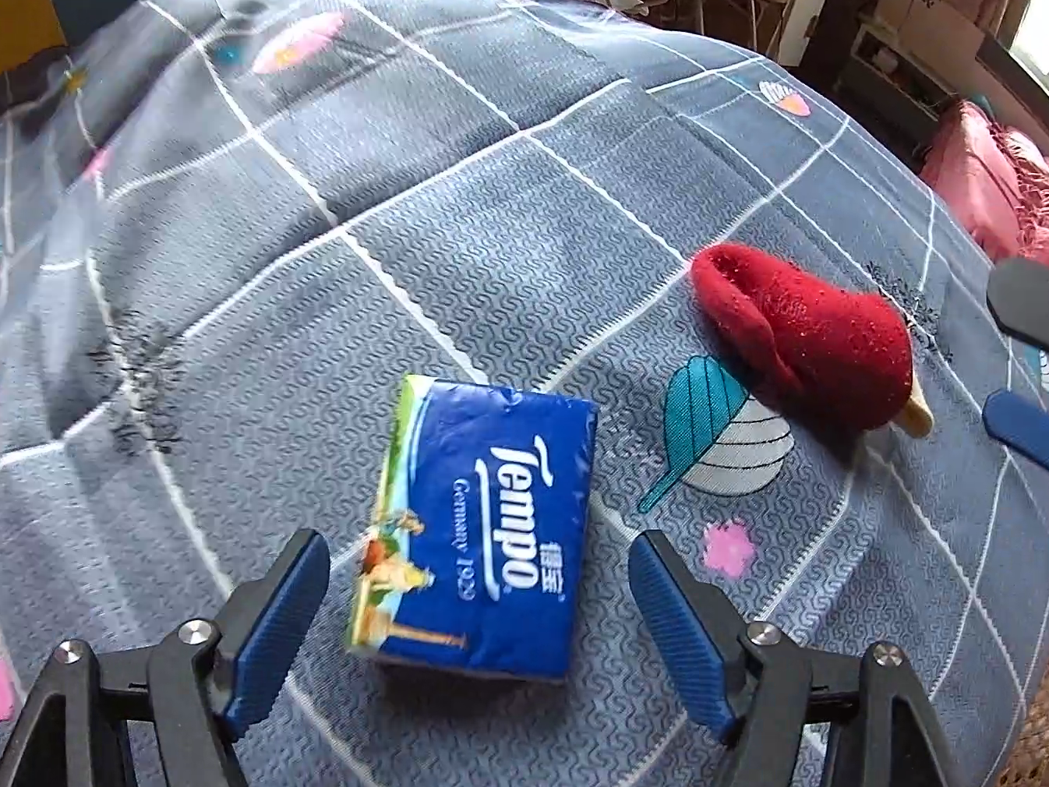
What gripper opening do I need for the Tempo tissue pack at <469, 578>?
[A] 2.5 centimeters [B] 1.2 centimeters [C] 5.1 centimeters

C

Need depth of the Tempo tissue pack at <469, 578> from the camera.
[A] 1.7 centimeters [B] 5.8 centimeters [C] 10.5 centimeters [D] 3.2 centimeters

C

